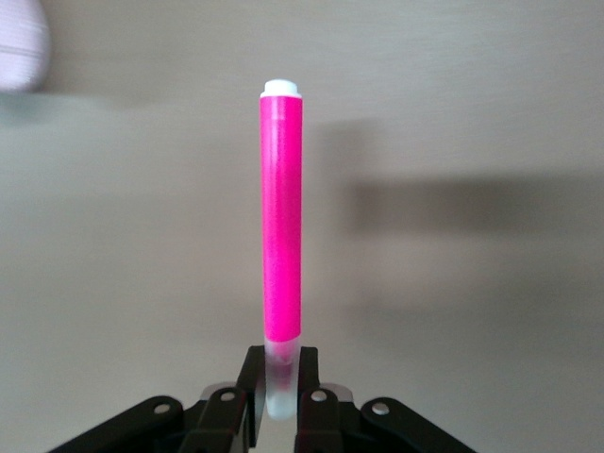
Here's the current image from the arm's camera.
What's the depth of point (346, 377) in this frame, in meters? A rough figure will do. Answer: approximately 0.23 m
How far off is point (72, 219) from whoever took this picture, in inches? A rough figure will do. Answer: approximately 11 in
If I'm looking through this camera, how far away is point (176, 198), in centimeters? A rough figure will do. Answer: approximately 24 cm
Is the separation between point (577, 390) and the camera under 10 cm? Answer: nope
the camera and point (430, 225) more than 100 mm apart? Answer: yep
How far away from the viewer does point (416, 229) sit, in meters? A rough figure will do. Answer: approximately 0.19 m
